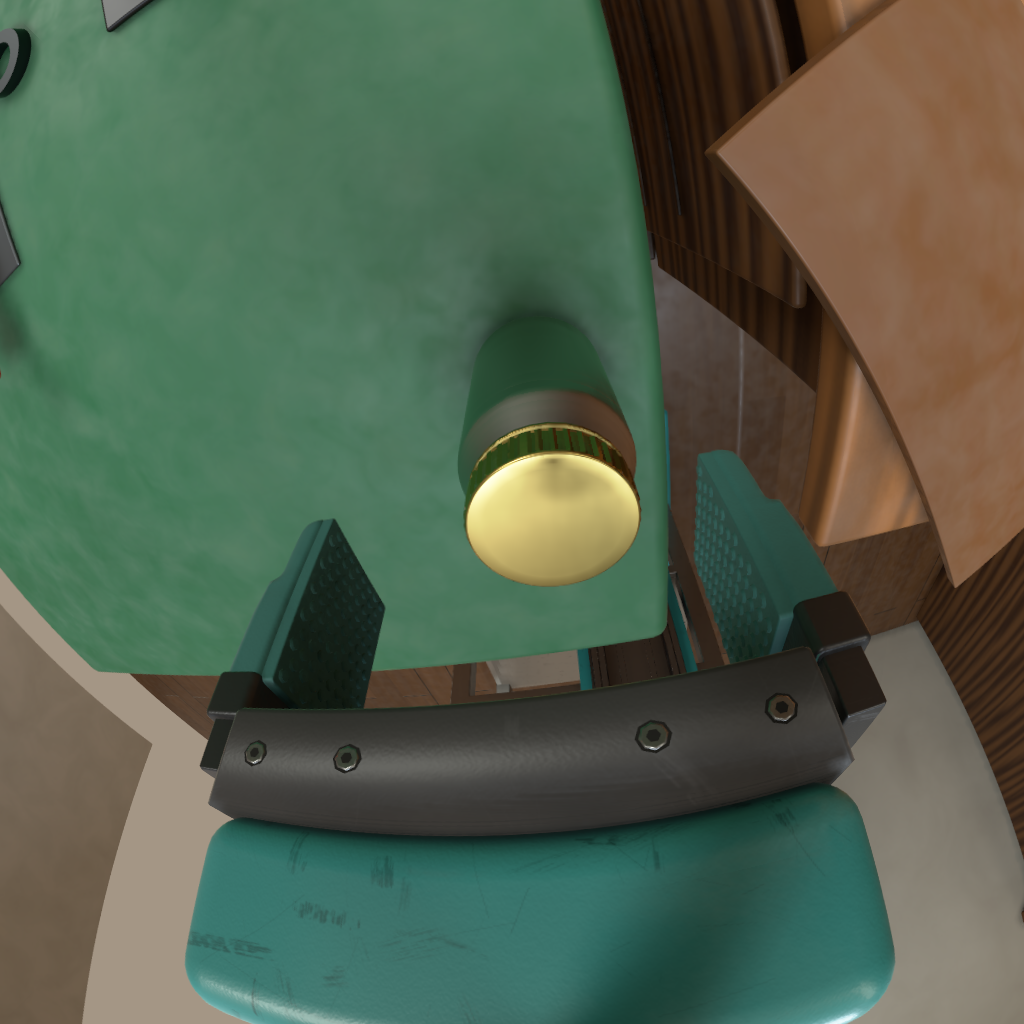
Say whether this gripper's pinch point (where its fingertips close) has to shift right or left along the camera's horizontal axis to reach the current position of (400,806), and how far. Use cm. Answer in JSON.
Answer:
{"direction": "left", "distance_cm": 1.8}

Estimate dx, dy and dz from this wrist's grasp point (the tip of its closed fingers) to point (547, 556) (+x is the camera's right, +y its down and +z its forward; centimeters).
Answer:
(1.0, 0.8, 3.8)

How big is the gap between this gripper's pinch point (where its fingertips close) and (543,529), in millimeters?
32

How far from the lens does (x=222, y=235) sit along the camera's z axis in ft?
0.665

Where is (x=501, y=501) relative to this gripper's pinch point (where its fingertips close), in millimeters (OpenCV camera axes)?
(-6, -11, 23)

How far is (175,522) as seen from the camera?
331mm

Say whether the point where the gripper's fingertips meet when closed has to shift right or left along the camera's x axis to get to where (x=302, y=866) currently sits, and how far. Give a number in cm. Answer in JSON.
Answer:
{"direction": "left", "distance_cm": 3.1}

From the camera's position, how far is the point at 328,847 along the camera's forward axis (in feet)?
0.168

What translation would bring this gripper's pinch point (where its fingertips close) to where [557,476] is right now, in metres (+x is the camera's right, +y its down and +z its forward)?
(0.011, -0.019, 0.017)

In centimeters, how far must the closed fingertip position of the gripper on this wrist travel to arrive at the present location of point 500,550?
3.8

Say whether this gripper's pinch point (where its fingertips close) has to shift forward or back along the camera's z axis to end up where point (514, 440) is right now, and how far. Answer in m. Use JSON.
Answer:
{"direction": "forward", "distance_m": 0.023}

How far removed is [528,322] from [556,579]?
0.129 metres

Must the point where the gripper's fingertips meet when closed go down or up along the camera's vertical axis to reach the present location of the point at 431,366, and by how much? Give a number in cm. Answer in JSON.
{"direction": "up", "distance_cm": 8.8}

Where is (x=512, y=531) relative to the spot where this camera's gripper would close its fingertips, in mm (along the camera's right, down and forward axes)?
(-3, -1, 31)

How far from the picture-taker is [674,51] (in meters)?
0.340

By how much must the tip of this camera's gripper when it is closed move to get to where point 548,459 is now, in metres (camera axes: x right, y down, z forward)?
(0.008, -0.023, 0.013)

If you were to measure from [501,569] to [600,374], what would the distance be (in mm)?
92

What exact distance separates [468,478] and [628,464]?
60mm

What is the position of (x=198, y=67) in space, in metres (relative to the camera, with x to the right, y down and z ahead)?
(-0.162, -0.230, 0.138)

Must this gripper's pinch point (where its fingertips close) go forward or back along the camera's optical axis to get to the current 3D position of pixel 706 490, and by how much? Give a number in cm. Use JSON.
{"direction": "back", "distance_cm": 2.1}
